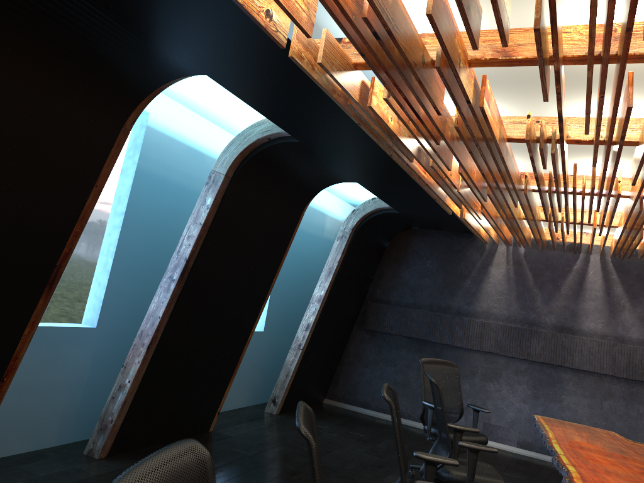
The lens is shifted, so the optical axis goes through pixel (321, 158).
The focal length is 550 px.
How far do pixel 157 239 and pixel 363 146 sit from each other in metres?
2.69

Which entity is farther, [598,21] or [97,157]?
[97,157]

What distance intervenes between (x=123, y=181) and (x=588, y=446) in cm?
506

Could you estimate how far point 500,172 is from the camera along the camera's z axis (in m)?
4.53

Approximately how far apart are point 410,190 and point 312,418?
13.4 ft

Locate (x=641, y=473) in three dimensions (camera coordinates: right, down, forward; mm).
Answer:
(2395, 2355, 4131)

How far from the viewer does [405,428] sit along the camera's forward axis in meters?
8.27

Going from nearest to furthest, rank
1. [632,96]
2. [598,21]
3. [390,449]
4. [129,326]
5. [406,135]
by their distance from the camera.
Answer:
[632,96] < [598,21] < [406,135] < [129,326] < [390,449]

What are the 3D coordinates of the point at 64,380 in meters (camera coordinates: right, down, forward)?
(-2.37, 2.04, 5.08)

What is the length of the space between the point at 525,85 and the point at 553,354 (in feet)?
17.4

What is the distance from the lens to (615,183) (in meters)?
5.33

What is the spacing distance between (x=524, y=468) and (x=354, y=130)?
5.44m

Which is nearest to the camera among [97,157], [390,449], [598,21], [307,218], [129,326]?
[598,21]

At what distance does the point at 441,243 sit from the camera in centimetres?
915

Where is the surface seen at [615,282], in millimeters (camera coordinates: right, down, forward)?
(4239, 1791, 7970)

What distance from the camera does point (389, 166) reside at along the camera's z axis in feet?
17.8

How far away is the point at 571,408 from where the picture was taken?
7752 mm

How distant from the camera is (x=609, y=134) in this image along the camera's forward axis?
10.9ft

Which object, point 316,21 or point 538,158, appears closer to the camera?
point 316,21

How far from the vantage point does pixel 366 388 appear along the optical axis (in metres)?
8.95

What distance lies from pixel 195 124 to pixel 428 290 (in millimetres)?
4780

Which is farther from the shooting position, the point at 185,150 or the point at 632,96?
the point at 185,150

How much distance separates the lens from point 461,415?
20.2 feet
